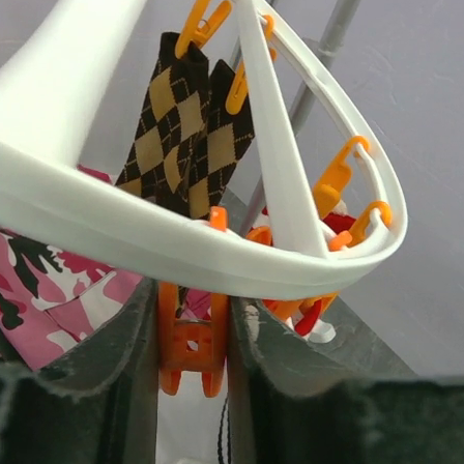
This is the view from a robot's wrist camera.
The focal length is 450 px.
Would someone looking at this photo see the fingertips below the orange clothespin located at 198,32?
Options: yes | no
yes
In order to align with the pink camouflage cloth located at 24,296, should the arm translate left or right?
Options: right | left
left
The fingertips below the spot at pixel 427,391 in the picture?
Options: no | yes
no
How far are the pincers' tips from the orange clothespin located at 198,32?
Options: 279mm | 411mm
279mm
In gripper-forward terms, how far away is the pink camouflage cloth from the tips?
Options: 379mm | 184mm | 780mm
184mm
